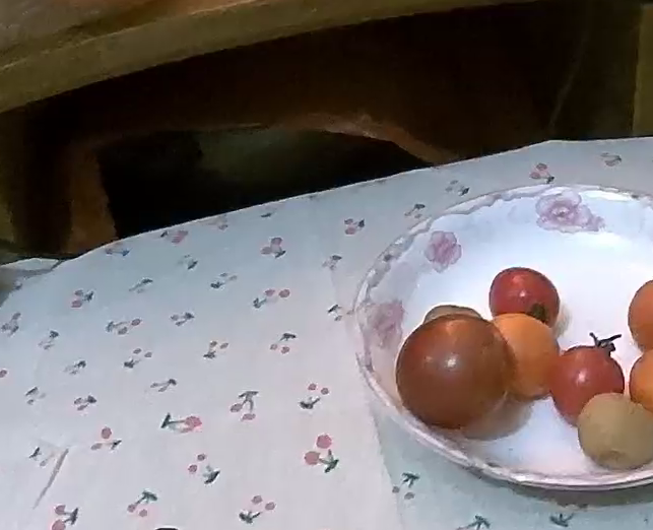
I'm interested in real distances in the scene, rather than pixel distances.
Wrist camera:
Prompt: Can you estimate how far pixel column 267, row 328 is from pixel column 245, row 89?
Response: 19.1 centimeters.

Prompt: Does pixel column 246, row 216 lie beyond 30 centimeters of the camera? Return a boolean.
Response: True

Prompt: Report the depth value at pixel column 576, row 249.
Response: 34.7 centimeters.

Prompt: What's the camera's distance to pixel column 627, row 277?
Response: 33.0 centimeters.

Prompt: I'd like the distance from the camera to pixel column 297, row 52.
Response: 49.7 centimeters.

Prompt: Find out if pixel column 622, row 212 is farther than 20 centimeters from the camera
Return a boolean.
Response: True

